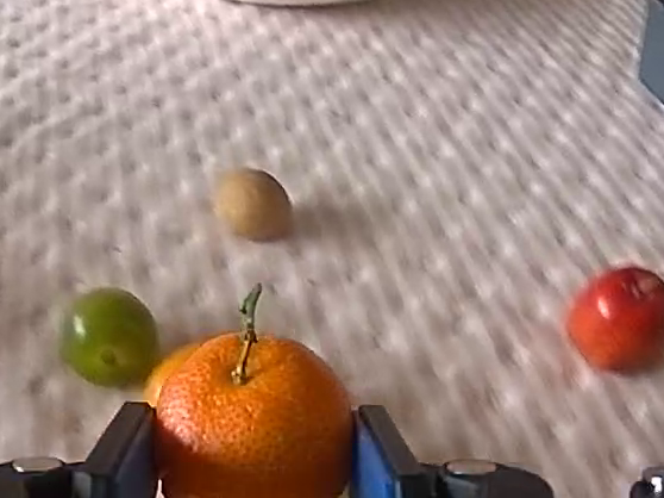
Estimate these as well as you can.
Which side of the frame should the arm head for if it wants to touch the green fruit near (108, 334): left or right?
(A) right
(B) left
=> (B) left
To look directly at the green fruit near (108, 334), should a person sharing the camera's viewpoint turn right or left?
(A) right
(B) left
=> (B) left
